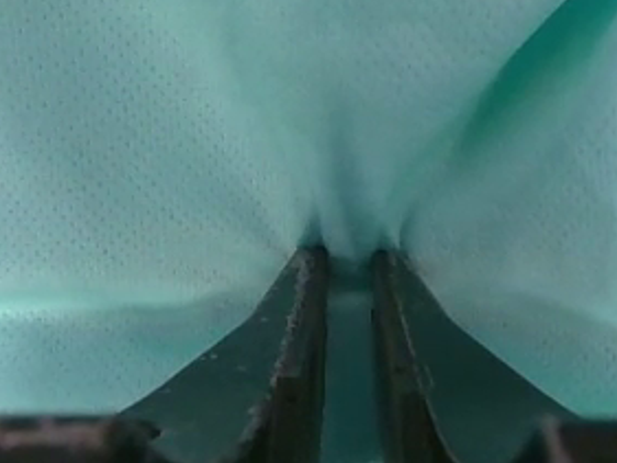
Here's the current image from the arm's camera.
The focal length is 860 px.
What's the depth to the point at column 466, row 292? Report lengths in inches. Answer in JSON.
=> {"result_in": 5.4}
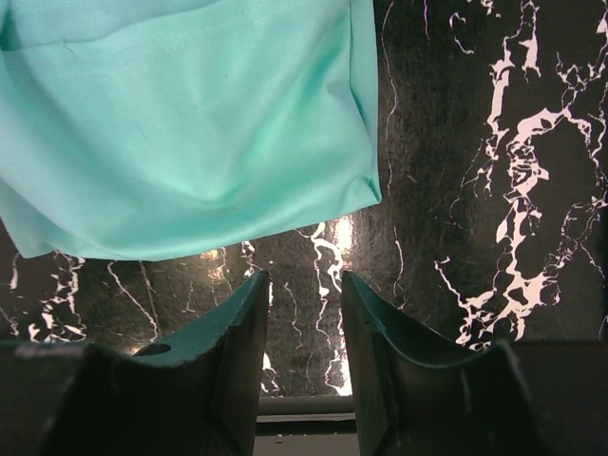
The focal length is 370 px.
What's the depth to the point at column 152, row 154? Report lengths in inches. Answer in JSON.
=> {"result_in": 8.0}
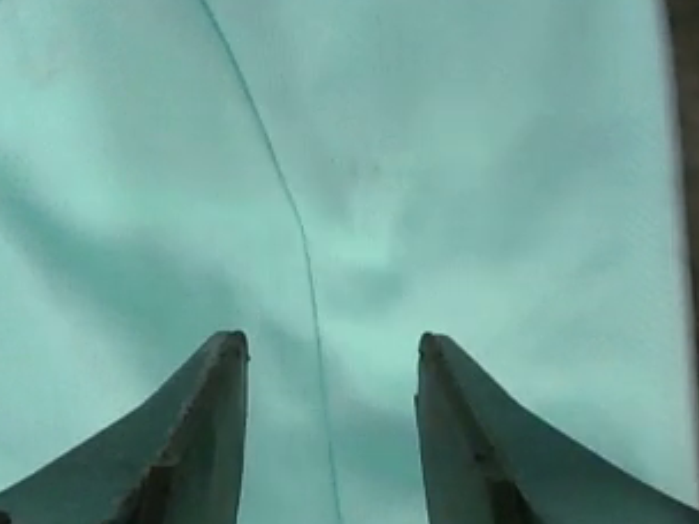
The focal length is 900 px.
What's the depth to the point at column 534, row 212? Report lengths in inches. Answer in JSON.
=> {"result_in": 7.2}
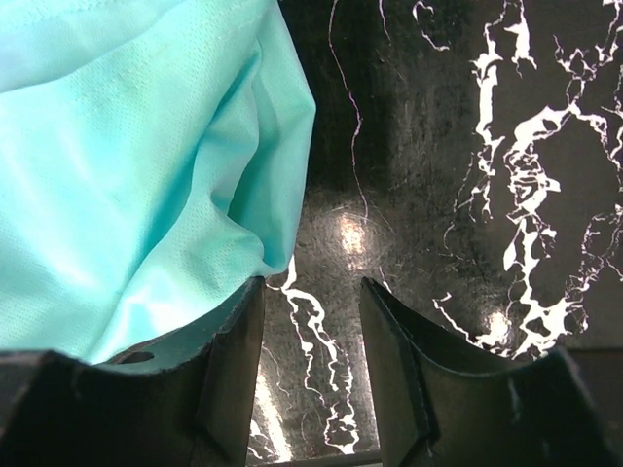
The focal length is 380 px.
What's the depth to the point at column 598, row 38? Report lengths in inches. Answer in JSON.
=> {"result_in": 6.4}
